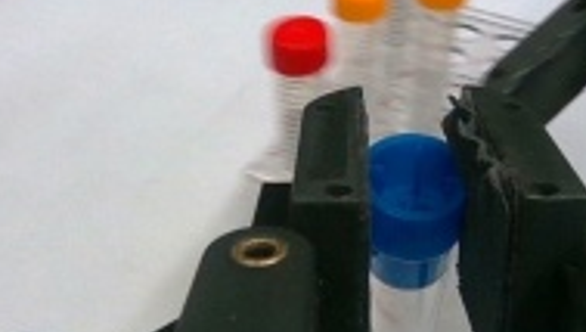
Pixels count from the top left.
**Is the blue screw cap at (413, 197) farther from the camera than pixel (193, 144)? Return JSON.**
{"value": false}

**Please report the distance between the lens and pixel (274, 4). In cm, please. Return JSON.**
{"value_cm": 47.8}

**What's the z-distance of pixel (100, 324) from the camera in cm? Return JSON.**
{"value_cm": 28.3}

**Find the distance between pixel (119, 169) and the camera. In cm, please. Return JSON.**
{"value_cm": 35.2}

**How far from pixel (100, 324) is the blue screw cap at (413, 197) in cm? Return JSON.**
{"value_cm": 22.1}

**Estimate how far from the lens pixel (113, 128) is. In cm, please. Return JSON.**
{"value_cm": 37.6}

**does the camera sit more than 56 cm from pixel (97, 190)
Return JSON.**
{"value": false}

